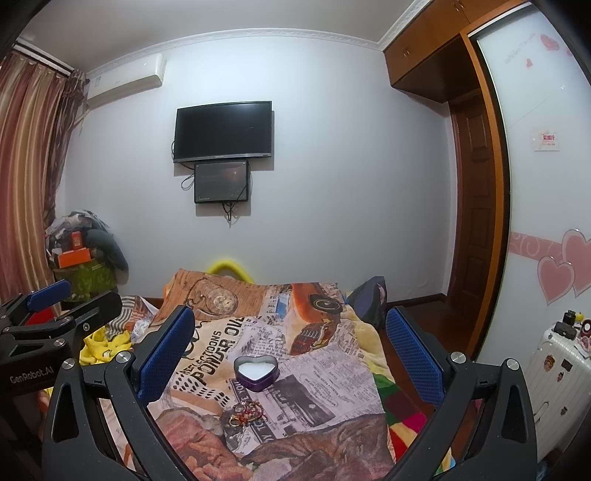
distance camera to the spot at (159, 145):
1.47 m.
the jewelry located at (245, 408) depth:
0.34 m.
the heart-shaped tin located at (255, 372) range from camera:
0.45 m.
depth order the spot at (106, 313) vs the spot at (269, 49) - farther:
The spot at (269, 49).
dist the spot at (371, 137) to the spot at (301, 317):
1.52 m.
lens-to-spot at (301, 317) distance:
0.84 m.
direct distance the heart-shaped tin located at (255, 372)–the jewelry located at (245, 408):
0.11 m.
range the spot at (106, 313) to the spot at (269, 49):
2.12 m.
